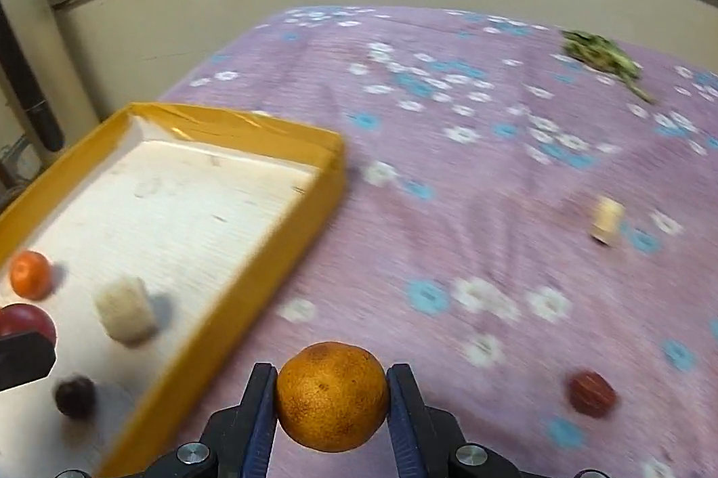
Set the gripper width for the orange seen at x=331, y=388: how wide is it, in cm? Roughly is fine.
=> Approximately 3 cm.
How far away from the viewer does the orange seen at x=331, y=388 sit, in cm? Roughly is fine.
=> It's about 10 cm away.
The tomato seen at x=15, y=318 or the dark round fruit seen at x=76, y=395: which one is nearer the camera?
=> The closer one is the tomato.
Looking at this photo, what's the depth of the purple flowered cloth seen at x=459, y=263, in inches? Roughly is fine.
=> It's about 9 in away.
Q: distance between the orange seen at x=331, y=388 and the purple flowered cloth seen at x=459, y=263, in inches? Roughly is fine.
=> They're about 6 in apart.
